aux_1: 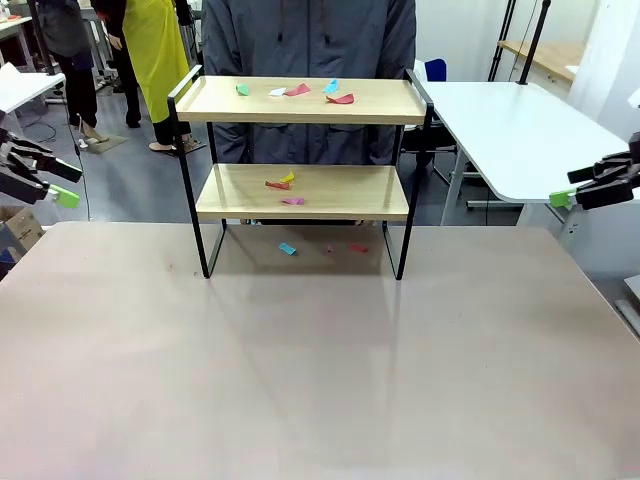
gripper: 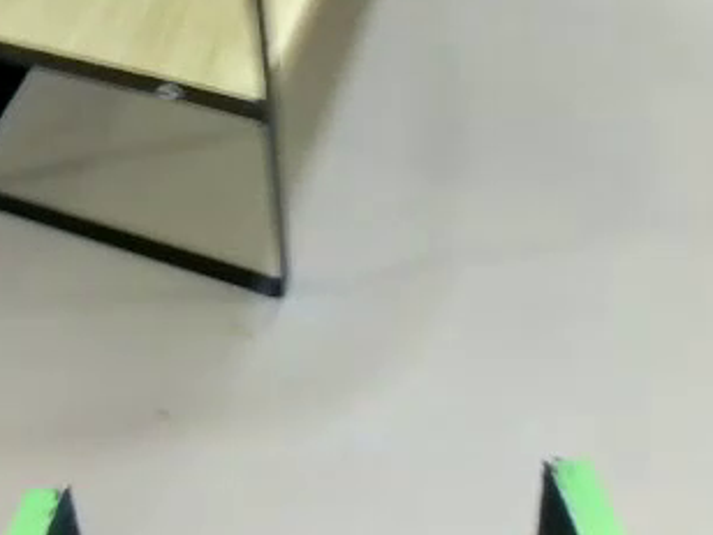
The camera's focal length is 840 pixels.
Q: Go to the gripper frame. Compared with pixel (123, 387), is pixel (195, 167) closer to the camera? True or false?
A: False
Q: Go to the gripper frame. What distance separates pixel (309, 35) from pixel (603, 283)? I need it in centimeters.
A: 23.0 centimetres
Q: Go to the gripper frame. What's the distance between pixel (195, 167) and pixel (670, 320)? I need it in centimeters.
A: 27.1 centimetres
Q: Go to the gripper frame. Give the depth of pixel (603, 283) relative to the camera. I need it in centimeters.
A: 43.6 centimetres
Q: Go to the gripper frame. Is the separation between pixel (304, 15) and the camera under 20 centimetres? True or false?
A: False
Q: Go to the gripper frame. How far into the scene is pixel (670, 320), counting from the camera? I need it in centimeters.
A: 42.9 centimetres
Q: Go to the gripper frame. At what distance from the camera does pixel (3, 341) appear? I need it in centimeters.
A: 40.6 centimetres
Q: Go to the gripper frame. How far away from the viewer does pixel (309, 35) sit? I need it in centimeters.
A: 50.5 centimetres
